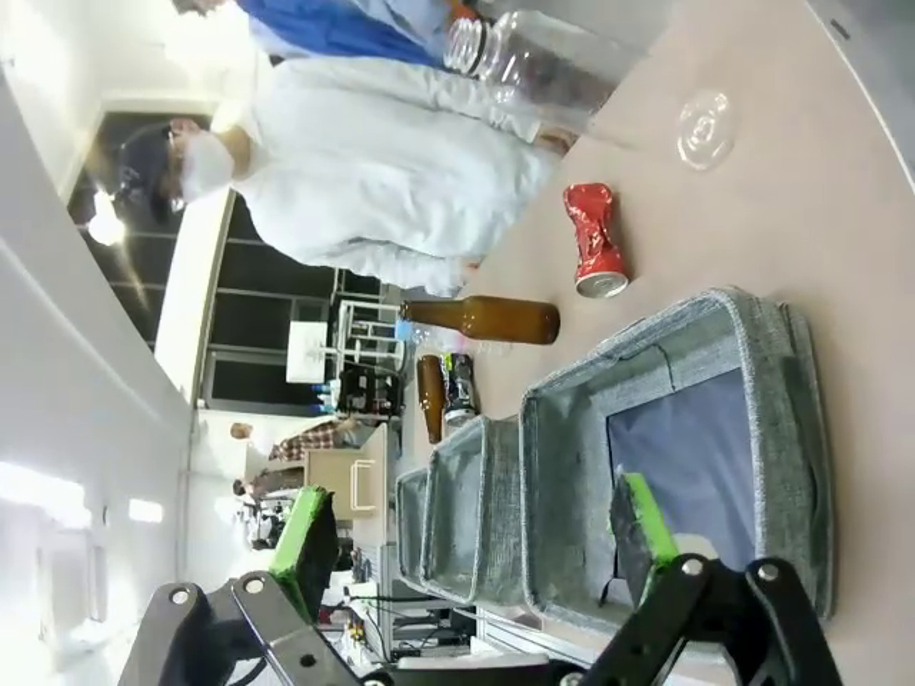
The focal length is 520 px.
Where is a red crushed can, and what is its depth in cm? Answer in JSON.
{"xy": [602, 277], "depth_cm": 49.6}
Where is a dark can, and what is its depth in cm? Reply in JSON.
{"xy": [455, 365], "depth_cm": 90.6}
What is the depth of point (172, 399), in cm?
470.0
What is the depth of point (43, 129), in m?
2.604
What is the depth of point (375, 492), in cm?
235.4
